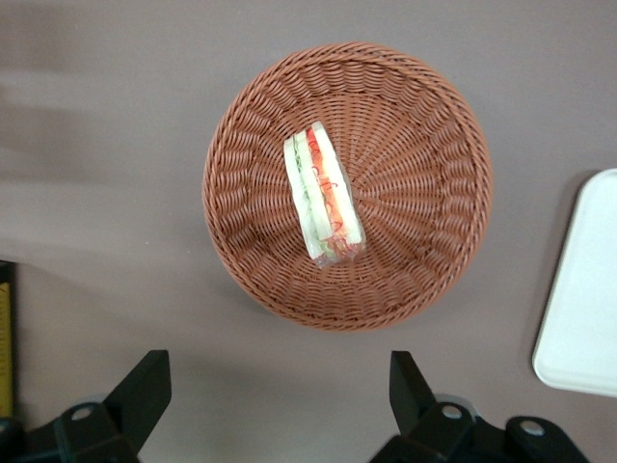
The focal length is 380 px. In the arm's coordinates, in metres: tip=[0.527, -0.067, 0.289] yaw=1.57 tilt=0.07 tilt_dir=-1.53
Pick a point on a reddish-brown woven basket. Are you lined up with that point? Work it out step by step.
Reddish-brown woven basket: pixel (408, 140)
Going straight down, the gripper lands at: (315, 239)
Gap right in the image ≈ 0.102 m
Gap up in the image ≈ 0.112 m
Image right, in the arm's axes = (cos(yaw), sin(yaw)) = (cos(1.57), sin(1.57)) = (0.001, 1.000)
Image up, in the arm's axes = (-sin(yaw), cos(yaw)) = (-1.000, 0.001)
Move = gap right * image right + gap up * image up = 0.102 * (0.001, 1.000) + 0.112 * (-1.000, 0.001) = (-0.112, 0.102) m
New position = tip + move = (0.527, -0.067) + (-0.112, 0.102) = (0.415, 0.035) m
Length of the move = sqrt((-0.112)^2 + 0.102^2) = 0.151 m
Lined up (within 0.02 m)? 0.151 >= 0.02, so no
